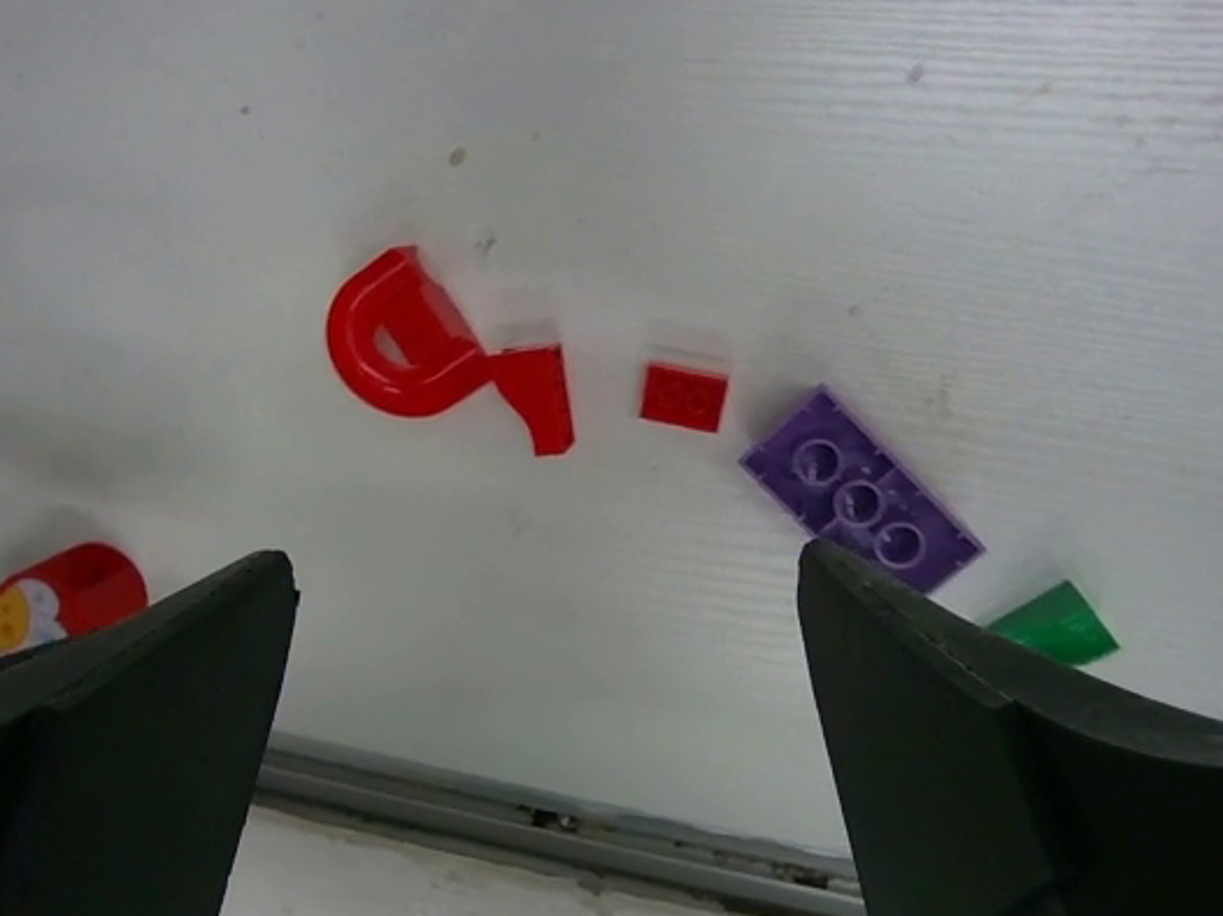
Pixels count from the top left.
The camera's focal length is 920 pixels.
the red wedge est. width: 1.7 centimeters
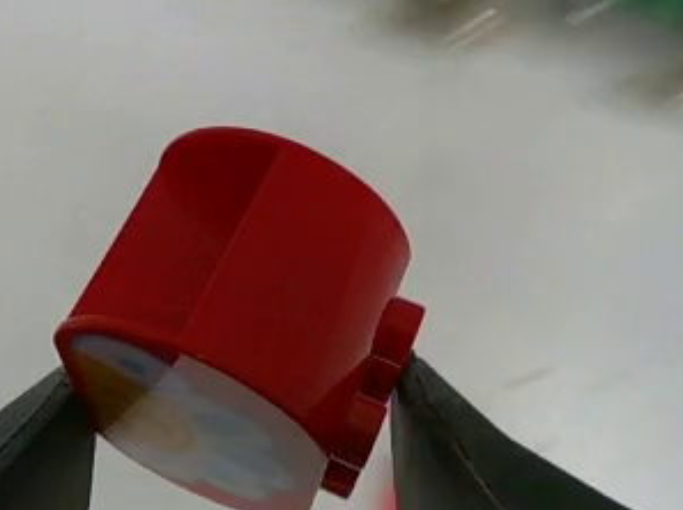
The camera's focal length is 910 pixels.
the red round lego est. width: 4.3 centimeters
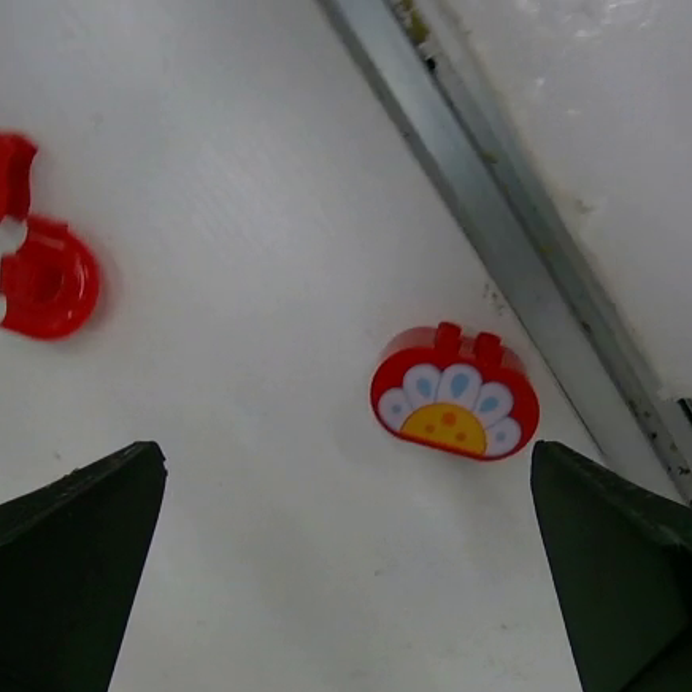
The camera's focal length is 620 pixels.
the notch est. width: 4.0 centimeters
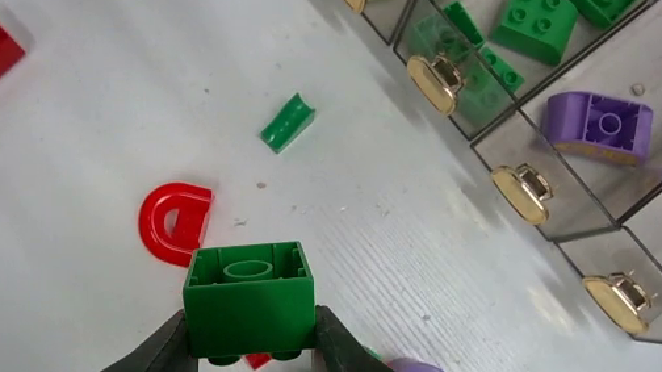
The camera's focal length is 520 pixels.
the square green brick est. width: 3.2 centimeters
